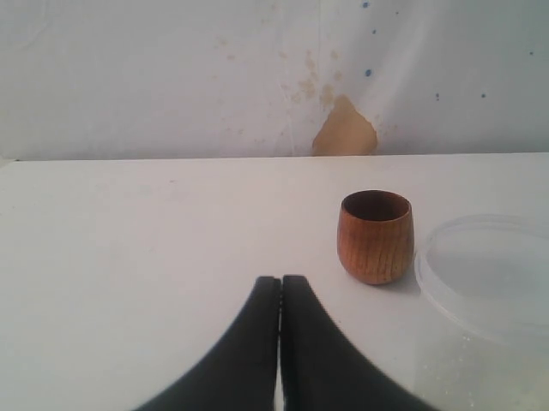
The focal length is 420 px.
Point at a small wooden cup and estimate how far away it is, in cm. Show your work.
Position in the image: (375, 235)
Edge pixels: (375, 190), (375, 284)
Apparent span = 284 − 190 = 94 px
Physical span ≈ 9.2 cm
Distance from the camera = focal length × physical span ÷ apparent span = 420 × 9.2 ÷ 94 = 41.1 cm
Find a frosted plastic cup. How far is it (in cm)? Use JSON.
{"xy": [489, 274], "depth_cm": 41.6}
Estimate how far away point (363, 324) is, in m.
0.375
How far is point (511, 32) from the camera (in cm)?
58.1
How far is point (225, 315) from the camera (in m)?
0.393
